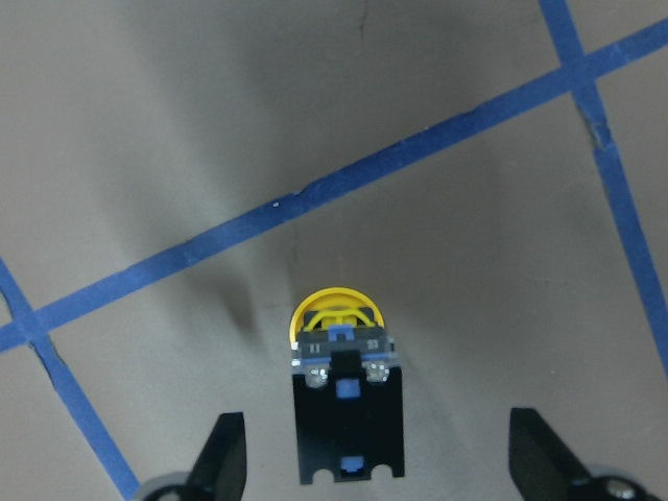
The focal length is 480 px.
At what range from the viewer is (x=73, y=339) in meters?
0.20

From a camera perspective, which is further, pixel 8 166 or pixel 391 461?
pixel 8 166

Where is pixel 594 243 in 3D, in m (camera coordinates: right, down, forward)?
(0.107, -0.004, 0.202)

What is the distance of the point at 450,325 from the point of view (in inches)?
8.07

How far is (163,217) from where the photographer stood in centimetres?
19.0

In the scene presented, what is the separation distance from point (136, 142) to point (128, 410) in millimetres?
111

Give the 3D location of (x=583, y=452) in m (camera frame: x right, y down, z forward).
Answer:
(0.113, 0.091, 0.220)

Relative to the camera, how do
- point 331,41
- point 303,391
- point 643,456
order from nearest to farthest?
point 303,391 < point 331,41 < point 643,456

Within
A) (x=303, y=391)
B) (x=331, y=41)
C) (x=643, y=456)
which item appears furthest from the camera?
(x=643, y=456)

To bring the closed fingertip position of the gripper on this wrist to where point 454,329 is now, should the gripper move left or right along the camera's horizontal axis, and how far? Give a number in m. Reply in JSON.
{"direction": "right", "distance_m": 0.037}

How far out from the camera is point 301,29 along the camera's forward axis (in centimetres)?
18.0

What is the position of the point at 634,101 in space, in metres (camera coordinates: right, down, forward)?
(0.118, -0.060, 0.192)

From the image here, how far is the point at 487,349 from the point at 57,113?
7.70 inches

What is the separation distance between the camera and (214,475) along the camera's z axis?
0.373 ft

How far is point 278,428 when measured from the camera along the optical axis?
210 mm

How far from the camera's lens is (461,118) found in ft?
0.62

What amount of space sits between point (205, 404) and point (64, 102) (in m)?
0.13

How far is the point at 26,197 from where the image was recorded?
0.19 m

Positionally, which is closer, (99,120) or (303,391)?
(303,391)

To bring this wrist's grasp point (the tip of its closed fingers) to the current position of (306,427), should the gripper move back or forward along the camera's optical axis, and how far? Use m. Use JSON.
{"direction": "back", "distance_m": 0.032}

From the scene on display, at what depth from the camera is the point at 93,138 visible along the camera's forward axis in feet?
0.60

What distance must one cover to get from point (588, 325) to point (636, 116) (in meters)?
0.09

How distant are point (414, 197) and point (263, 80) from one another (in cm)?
7.4

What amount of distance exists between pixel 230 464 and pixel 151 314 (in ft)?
0.29

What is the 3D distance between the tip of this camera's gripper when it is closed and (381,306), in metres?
0.06

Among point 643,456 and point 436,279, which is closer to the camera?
point 436,279

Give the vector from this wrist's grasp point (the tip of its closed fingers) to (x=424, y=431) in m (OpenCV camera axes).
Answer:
(0.026, 0.022, 0.053)
